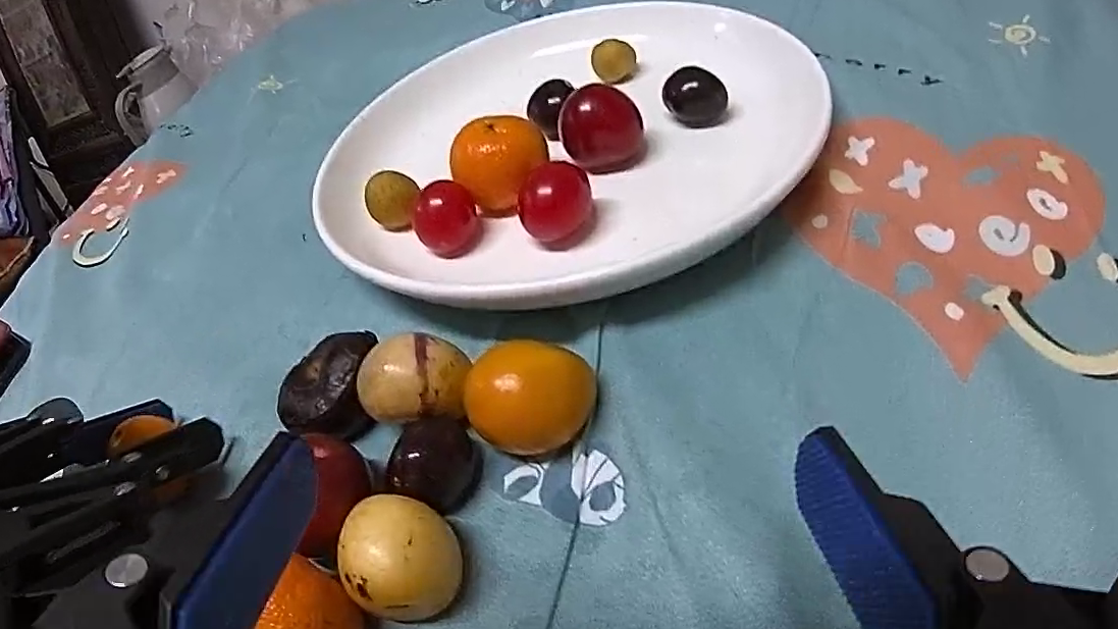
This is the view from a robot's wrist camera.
Need to know the nearer one: the red apple at <599, 124> or the yellow round fruit at <531, 397>. The yellow round fruit.
depth from camera for the white oval plate ~27.0 cm.
Is the yellow round fruit at <531, 397>'s width bigger than 9 cm? Answer yes or no. No.
Please work out how wide the red apple at <599, 124> is. ~3.8 cm.
Let me check the distance from the white oval plate at <701, 185> to the red apple at <599, 124>. ~5.3 cm.
